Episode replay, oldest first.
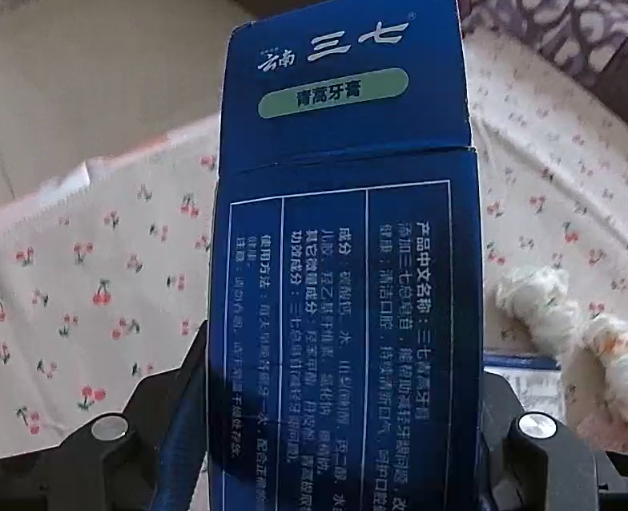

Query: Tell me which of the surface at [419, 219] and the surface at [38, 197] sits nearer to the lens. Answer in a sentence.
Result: The surface at [419, 219] is closer to the camera.
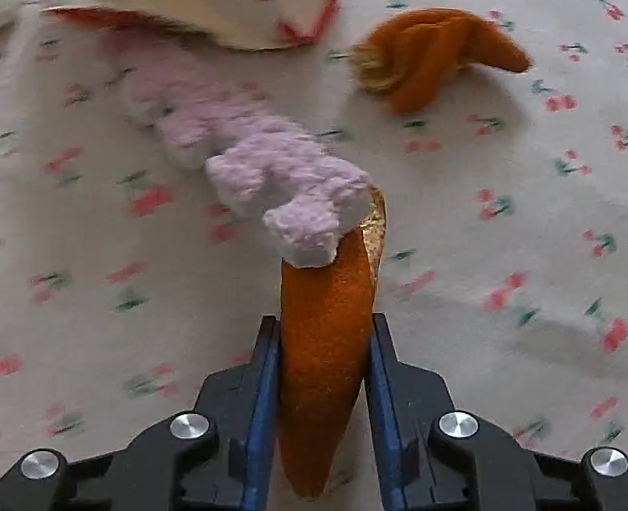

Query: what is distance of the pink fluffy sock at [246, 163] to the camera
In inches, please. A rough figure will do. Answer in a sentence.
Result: The camera is 5 inches from the pink fluffy sock at [246, 163].
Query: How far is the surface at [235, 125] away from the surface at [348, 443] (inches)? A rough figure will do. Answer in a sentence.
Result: I'd say 4 inches.
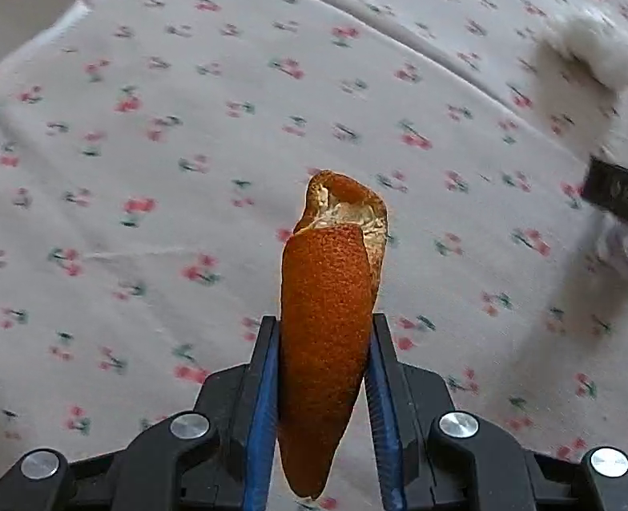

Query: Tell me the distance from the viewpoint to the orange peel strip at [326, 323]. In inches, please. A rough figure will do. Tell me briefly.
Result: Roughly 4 inches.
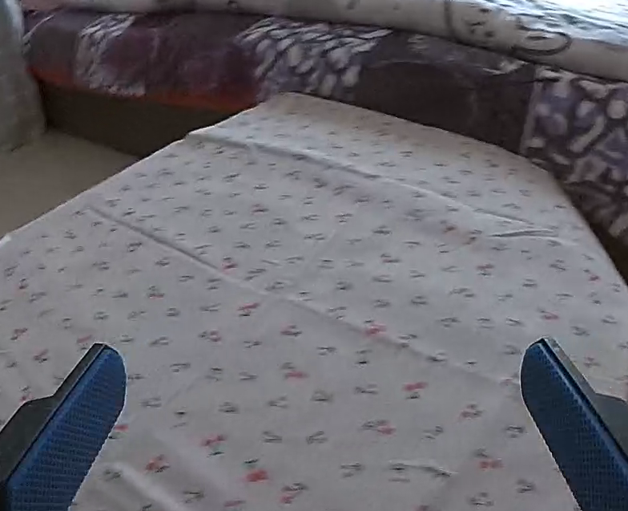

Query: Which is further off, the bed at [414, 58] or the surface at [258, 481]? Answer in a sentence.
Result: I'd go with the bed at [414, 58].
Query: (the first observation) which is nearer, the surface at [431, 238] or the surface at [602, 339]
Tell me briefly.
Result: Looks like the surface at [431, 238].
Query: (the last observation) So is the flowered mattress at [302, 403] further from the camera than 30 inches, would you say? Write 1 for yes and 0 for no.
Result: 0
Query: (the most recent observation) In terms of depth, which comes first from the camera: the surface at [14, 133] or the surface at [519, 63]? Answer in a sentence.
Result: The surface at [519, 63] is in front.
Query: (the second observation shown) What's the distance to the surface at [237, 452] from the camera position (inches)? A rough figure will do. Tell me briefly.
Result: Estimated at 3 inches.
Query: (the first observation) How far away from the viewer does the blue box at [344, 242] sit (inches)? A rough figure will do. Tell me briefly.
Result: 4 inches from the camera.
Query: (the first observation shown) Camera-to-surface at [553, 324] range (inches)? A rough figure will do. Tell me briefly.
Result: Depth: 11 inches.
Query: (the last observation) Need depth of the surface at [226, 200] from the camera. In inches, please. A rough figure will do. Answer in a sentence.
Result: The surface at [226, 200] sits about 22 inches away.
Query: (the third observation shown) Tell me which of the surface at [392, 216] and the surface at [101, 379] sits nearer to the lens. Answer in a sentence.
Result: The surface at [101, 379] sits closer.
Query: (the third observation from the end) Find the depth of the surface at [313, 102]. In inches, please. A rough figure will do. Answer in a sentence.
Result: I'd say 6 inches.
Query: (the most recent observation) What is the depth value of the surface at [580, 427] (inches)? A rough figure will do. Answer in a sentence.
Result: It's 3 inches away.
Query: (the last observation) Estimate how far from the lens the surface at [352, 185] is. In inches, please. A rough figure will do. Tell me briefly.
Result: Estimated at 21 inches.
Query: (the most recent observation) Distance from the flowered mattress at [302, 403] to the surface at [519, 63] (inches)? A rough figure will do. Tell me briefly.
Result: Best guess: 22 inches.
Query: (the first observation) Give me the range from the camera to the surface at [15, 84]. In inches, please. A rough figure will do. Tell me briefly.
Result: Depth: 31 inches.
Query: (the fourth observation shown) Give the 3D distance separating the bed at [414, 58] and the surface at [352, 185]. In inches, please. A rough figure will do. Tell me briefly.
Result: roughly 11 inches
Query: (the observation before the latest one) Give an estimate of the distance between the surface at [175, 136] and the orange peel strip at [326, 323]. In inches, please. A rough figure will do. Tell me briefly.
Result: 6 inches or so.
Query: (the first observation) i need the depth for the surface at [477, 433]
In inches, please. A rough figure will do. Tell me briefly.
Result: Depth: 3 inches.
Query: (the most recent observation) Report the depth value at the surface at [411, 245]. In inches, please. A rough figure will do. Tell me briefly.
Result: 19 inches from the camera.
